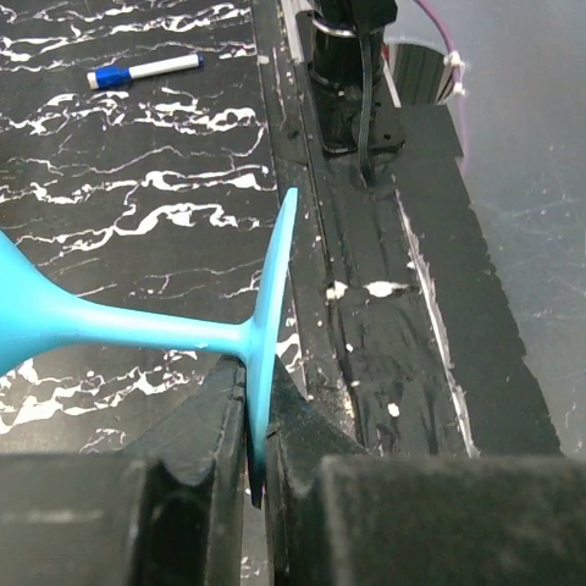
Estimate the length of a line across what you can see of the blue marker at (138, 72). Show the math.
Real size ≈ 11.2 cm
Edges: (88, 81), (203, 61)
Apparent size = √((203 - 88)² + (81 - 61)²) = 117 px
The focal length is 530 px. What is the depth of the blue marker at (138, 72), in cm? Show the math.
Depth = focal length · real size / apparent size = 530 · 11.2 / 117 = 50.7 cm
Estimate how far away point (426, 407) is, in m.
0.338
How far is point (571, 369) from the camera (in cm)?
34.2
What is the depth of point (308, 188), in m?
0.435
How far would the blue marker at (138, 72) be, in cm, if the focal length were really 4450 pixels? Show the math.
Depth = focal length · real size / apparent size = 4450 · 11.2 / 117 = 426.0 cm
